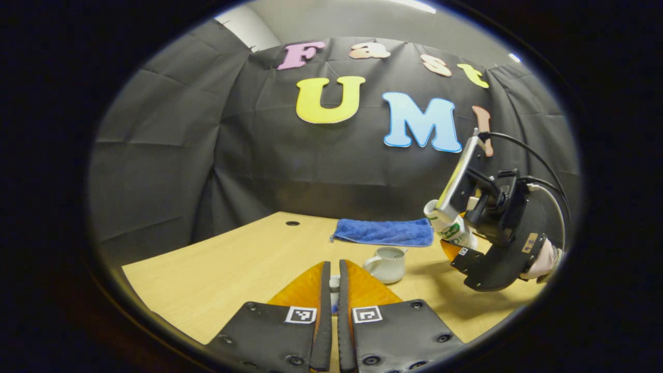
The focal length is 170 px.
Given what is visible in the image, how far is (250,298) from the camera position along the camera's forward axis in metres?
0.211

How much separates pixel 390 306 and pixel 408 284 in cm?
30.2

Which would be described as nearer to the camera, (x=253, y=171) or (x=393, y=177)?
(x=393, y=177)

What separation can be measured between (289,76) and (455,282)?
1.247 metres

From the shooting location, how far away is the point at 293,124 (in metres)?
0.751

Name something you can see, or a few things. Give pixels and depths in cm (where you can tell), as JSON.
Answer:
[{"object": "folded blue towel", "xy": [383, 231], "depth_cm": 56.2}, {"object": "teapot lid", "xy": [334, 284]}, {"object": "white teapot", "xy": [387, 262], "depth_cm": 29.3}, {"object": "white water bottle", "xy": [449, 227]}, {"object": "wooden table", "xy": [233, 269], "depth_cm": 29.2}]

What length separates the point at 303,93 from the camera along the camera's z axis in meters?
0.734

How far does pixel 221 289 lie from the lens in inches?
8.20

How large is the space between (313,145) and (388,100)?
1.495ft

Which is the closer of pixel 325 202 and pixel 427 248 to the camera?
pixel 427 248

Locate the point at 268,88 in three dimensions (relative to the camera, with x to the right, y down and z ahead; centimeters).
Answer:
(-39.2, -66.9, 74.5)

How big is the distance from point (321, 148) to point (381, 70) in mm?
635

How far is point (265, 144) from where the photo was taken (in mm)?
776

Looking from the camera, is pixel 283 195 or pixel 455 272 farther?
pixel 283 195

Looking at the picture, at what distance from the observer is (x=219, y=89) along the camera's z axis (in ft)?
2.120

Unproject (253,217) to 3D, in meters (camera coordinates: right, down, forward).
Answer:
(-0.454, 0.171, 0.841)

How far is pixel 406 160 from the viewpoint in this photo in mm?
699

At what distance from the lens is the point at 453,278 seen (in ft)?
0.861
